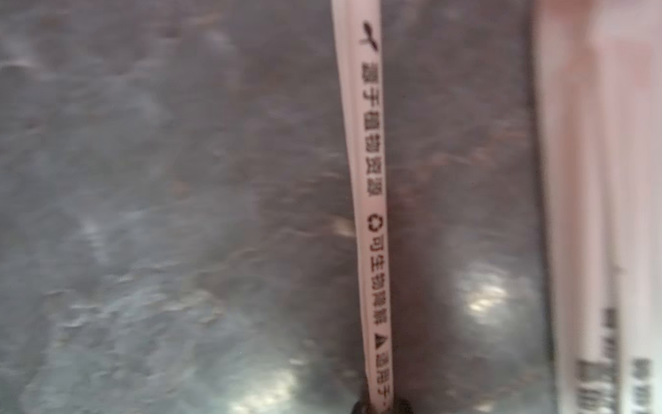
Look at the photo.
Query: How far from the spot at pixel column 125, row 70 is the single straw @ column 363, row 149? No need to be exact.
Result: approx 0.06 meters
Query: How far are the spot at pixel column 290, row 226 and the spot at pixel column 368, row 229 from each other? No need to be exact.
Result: It's about 0.02 meters.
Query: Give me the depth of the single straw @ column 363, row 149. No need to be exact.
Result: Its depth is about 0.08 meters.
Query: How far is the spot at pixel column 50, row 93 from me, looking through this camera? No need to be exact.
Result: I'd estimate 0.09 meters.
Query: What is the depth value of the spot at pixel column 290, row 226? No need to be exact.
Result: 0.09 meters, roughly.
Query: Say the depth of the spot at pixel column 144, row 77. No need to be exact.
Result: I'd estimate 0.08 meters.
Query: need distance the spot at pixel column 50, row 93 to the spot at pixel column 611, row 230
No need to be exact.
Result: 0.14 meters or so.
